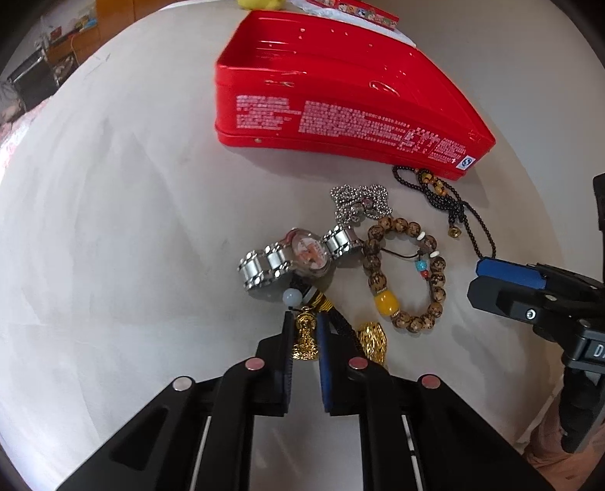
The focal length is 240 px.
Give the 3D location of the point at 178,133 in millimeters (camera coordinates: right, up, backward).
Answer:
(-101, 93, -158)

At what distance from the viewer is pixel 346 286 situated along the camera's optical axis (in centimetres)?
13.7

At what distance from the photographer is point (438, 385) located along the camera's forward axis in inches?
2.35

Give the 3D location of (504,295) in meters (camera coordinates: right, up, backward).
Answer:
(0.104, -0.024, -0.087)

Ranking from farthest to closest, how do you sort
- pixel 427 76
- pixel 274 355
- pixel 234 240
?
1. pixel 427 76
2. pixel 234 240
3. pixel 274 355

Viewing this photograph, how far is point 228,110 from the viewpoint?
13.3cm

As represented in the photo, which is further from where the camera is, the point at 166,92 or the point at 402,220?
the point at 166,92

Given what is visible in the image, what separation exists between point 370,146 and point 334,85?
0.209 feet

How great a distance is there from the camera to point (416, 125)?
0.148 meters

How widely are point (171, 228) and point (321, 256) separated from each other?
3.59 inches

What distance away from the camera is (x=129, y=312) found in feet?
0.336

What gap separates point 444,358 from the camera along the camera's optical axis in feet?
0.425

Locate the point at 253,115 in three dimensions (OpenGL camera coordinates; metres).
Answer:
(-0.032, 0.087, -0.139)

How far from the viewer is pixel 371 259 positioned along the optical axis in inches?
5.43

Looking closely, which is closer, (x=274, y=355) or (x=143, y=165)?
(x=274, y=355)

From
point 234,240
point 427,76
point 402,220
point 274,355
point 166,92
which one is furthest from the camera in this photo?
point 427,76

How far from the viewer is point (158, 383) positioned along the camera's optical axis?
0.091 metres

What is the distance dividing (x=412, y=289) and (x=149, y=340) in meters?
0.163

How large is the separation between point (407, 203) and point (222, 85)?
0.159m

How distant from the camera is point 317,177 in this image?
16.5 cm

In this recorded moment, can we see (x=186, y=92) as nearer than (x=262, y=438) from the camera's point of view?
No

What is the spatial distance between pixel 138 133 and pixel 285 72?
0.138 m

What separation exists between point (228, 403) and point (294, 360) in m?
0.062
